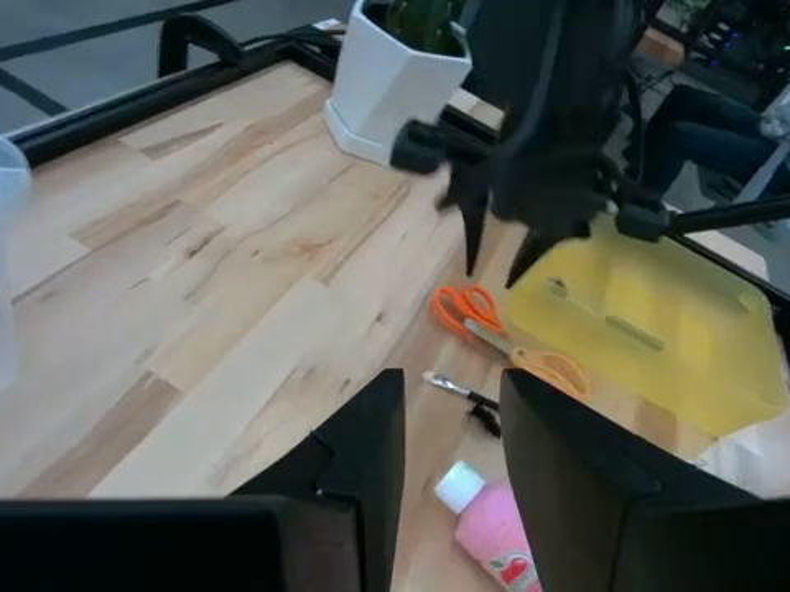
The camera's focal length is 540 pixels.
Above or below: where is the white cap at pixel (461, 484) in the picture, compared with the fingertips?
below
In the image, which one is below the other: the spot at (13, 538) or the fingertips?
the spot at (13, 538)
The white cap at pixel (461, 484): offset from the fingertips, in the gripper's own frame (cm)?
right by 2.1 cm / down by 16.6 cm / forward by 17.8 cm
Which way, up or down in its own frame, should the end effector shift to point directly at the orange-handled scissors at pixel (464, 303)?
down
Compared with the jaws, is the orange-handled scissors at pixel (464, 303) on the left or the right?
right
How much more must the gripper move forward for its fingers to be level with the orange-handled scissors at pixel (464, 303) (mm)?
around 365 mm
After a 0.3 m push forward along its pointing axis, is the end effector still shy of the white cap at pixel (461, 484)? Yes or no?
no
